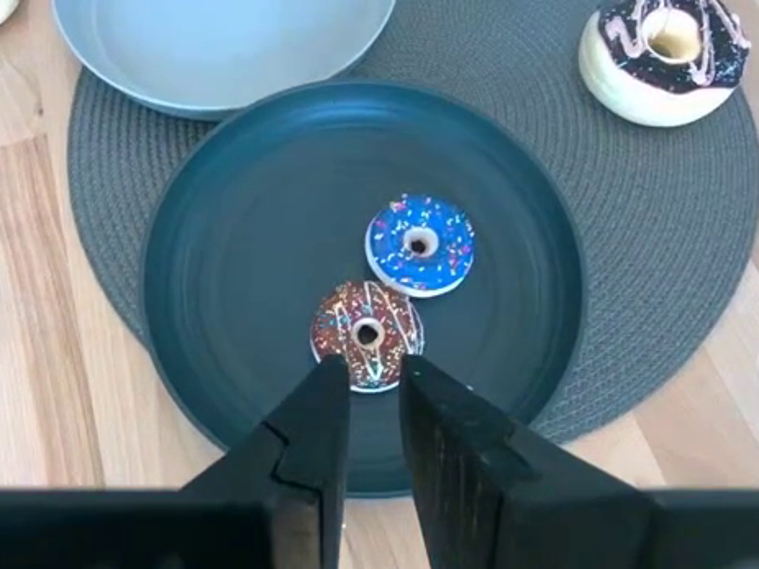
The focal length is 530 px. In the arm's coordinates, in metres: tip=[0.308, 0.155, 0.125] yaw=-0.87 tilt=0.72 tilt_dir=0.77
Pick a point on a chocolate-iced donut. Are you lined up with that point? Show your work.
Chocolate-iced donut: pixel (664, 58)
Going straight down, the gripper lands at: (373, 443)
Error right in the image ~ 0.152 m
Error up in the image ~ 0.190 m
Image right, in the arm's axes = (cos(yaw), sin(yaw)) = (cos(-0.87), sin(-0.87)) = (0.645, -0.764)
Image up, in the arm's axes = (-sin(yaw), cos(yaw)) = (0.764, 0.645)
Move = error right * image right + error up * image up = 0.152 * (0.645, -0.764) + 0.190 * (0.764, 0.645) = (0.243, 0.006) m
Goal = tip + move = (0.308, 0.155) + (0.243, 0.006) = (0.551, 0.161) m
Length of the move = sqrt(0.243**2 + 0.006**2) = 0.243 m
Lined up (within 0.02 m)? 0.243 >= 0.02, so no
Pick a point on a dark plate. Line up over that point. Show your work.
Dark plate: pixel (236, 246)
Going straight down, the gripper lands at: (373, 443)
Error right in the image ~ -0.064 m
Error up in the image ~ 0.090 m
Image right, in the arm's axes = (cos(yaw), sin(yaw)) = (cos(-0.87), sin(-0.87)) = (0.645, -0.764)
Image up, in the arm's axes = (-sin(yaw), cos(yaw)) = (0.764, 0.645)
Move = error right * image right + error up * image up = -0.064 * (0.645, -0.764) + 0.090 * (0.764, 0.645) = (0.027, 0.107) m
Goal = tip + move = (0.308, 0.155) + (0.027, 0.107) = (0.335, 0.262) m
Length of the move = sqrt(0.027**2 + 0.107**2) = 0.110 m
Lined up to begin with (within 0.02 m)? 0.110 >= 0.02, so no
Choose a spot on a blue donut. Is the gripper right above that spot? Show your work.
Blue donut: pixel (418, 246)
Going straight down, the gripper lands at: (373, 443)
Error right in the image ~ 0.022 m
Error up in the image ~ 0.088 m
Image right, in the arm's axes = (cos(yaw), sin(yaw)) = (cos(-0.87), sin(-0.87)) = (0.645, -0.764)
Image up, in the arm's axes = (-sin(yaw), cos(yaw)) = (0.764, 0.645)
Move = error right * image right + error up * image up = 0.022 * (0.645, -0.764) + 0.088 * (0.764, 0.645) = (0.081, 0.040) m
Goal = tip + move = (0.308, 0.155) + (0.081, 0.040) = (0.389, 0.195) m
Length of the move = sqrt(0.081**2 + 0.040**2) = 0.090 m
Lined up (within 0.02 m)? 0.090 >= 0.02, so no
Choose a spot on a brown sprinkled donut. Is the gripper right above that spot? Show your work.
Brown sprinkled donut: pixel (366, 333)
Going straight down, the gripper lands at: (373, 443)
Error right in the image ~ -0.002 m
Error up in the image ~ 0.045 m
Image right, in the arm's axes = (cos(yaw), sin(yaw)) = (cos(-0.87), sin(-0.87)) = (0.645, -0.764)
Image up, in the arm's axes = (-sin(yaw), cos(yaw)) = (0.764, 0.645)
Move = error right * image right + error up * image up = -0.002 * (0.645, -0.764) + 0.045 * (0.764, 0.645) = (0.033, 0.031) m
Goal = tip + move = (0.308, 0.155) + (0.033, 0.031) = (0.341, 0.186) m
Length of the move = sqrt(0.033**2 + 0.031**2) = 0.045 m
Lined up (within 0.02 m)? 0.045 >= 0.02, so no
